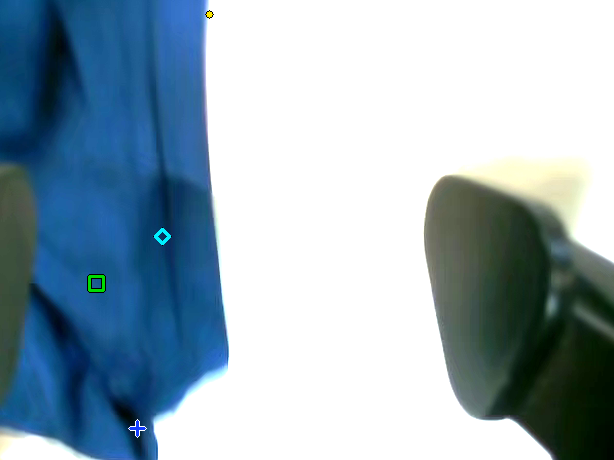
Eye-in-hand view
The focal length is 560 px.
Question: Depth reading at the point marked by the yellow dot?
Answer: About 143mm

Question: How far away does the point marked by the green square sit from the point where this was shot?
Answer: About 172mm

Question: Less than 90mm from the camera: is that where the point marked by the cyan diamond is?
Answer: Nope

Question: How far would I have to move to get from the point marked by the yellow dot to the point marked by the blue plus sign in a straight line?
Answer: About 138mm

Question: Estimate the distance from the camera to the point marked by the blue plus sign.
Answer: About 190mm

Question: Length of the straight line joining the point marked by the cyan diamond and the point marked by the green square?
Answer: About 29mm

